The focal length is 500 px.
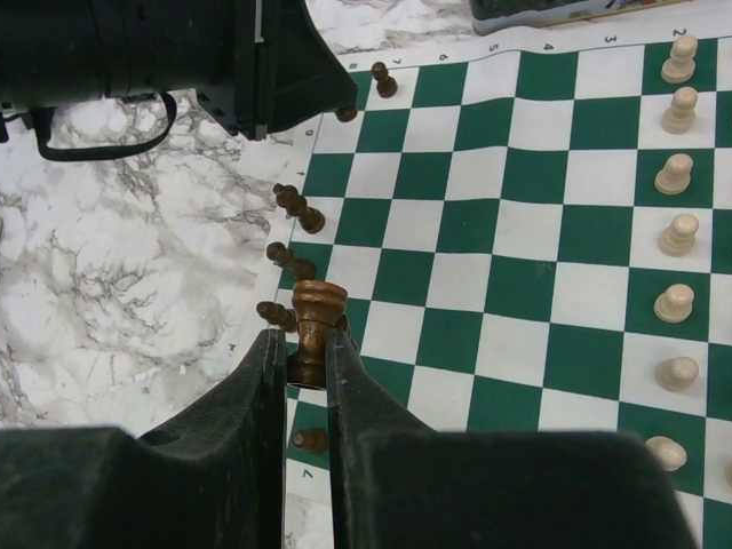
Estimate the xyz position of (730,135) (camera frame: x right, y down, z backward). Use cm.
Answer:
(20.2, -7.7, -29.1)

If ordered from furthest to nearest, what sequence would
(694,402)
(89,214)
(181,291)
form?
(89,214), (181,291), (694,402)

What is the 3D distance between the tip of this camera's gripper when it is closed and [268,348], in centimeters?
2.7

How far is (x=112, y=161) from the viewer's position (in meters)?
0.480

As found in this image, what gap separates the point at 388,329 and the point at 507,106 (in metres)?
0.171

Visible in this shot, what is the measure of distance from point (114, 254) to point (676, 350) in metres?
0.429

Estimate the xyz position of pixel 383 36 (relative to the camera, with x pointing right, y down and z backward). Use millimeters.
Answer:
(14, -194, -407)

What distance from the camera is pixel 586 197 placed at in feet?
1.006

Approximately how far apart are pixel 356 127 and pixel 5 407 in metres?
0.402

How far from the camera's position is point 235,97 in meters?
0.238

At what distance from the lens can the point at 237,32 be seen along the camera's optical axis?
0.723 feet

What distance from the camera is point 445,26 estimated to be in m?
0.387

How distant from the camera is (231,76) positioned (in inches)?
9.21

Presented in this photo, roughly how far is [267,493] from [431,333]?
233 mm

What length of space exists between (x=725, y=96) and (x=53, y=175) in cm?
58.3

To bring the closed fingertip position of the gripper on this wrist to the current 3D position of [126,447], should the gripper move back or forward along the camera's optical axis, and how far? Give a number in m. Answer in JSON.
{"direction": "back", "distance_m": 0.112}

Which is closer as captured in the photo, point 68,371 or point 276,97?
point 276,97

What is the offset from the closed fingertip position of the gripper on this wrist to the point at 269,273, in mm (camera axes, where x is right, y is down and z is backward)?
(-56, -20, -222)

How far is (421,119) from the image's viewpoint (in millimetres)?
365

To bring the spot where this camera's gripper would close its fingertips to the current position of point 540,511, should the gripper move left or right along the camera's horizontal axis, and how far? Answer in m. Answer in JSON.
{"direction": "right", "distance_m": 0.028}

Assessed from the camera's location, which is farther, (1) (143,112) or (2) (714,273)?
(1) (143,112)

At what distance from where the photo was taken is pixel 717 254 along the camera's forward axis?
0.899ft

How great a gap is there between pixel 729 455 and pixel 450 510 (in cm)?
28.0

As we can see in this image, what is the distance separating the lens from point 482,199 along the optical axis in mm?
329

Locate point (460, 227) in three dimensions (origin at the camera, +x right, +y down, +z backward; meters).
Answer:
(0.060, -0.031, -0.328)

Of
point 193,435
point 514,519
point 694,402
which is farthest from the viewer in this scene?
point 694,402

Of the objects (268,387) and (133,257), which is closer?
(268,387)
